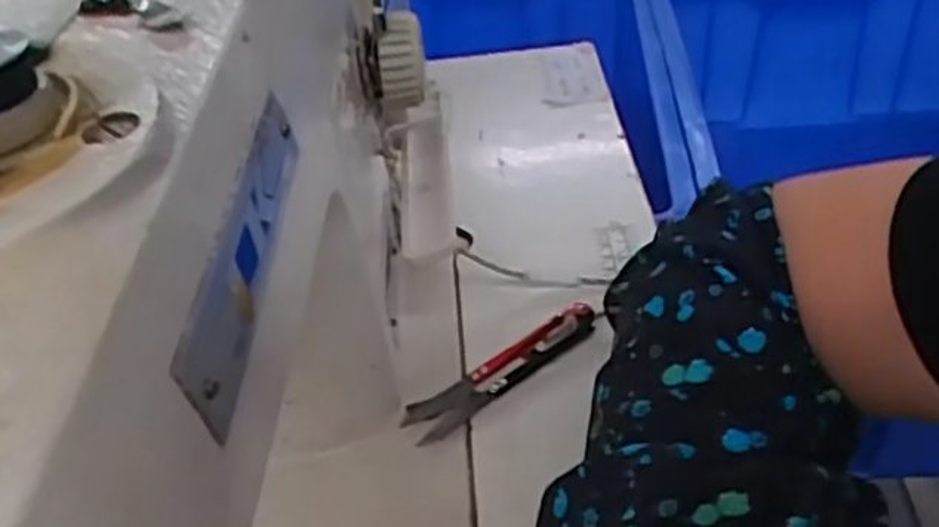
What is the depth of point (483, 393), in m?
0.420
